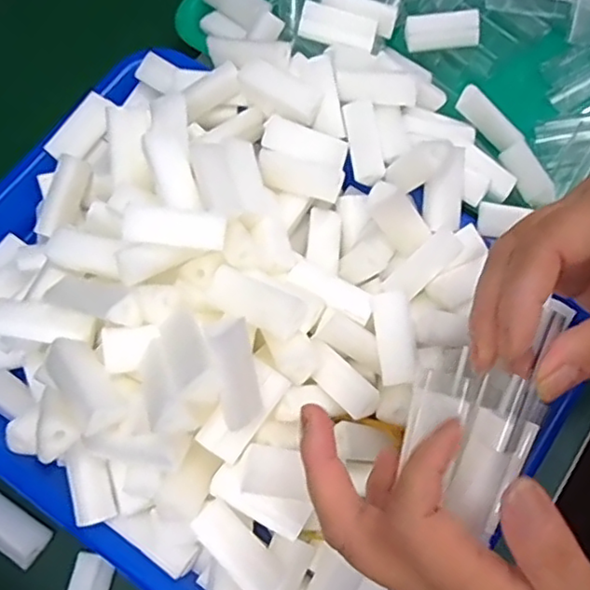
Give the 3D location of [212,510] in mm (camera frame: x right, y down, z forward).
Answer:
(-35, 96, 277)

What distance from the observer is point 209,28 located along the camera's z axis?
406 millimetres

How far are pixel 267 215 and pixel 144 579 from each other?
0.609 feet

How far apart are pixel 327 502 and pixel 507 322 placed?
8.8 centimetres

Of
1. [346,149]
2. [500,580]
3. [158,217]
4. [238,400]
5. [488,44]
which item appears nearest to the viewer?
[500,580]

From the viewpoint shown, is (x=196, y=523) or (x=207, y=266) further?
(x=207, y=266)

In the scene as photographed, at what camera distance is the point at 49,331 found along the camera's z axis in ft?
1.013

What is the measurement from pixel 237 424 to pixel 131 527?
0.266 ft

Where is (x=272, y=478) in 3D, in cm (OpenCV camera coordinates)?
(-0.9, 8.1, 27.3)

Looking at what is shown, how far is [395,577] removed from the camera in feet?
0.669

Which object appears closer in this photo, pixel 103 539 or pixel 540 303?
pixel 540 303

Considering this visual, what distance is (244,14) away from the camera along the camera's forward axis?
1.336 feet

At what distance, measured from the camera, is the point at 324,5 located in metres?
0.372

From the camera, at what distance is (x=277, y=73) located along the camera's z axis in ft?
1.142

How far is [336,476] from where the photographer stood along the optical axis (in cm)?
21.7

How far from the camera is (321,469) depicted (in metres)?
0.218

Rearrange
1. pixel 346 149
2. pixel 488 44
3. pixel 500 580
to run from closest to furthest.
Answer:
pixel 500 580 < pixel 346 149 < pixel 488 44

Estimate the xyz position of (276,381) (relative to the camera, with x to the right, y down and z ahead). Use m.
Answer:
(-0.008, 0.040, 0.287)

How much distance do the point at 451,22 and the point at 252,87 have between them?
14.1 cm

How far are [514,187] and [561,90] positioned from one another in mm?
94

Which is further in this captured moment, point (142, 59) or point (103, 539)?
point (142, 59)

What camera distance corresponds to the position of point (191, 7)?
1.351 ft

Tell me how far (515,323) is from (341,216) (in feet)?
0.539
